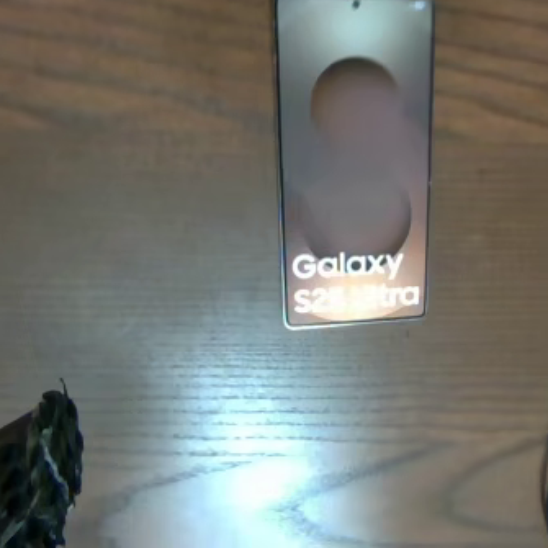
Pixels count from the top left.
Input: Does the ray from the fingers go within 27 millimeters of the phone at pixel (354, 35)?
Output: no
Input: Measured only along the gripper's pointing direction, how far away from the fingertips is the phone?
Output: Looks like 200 millimeters.
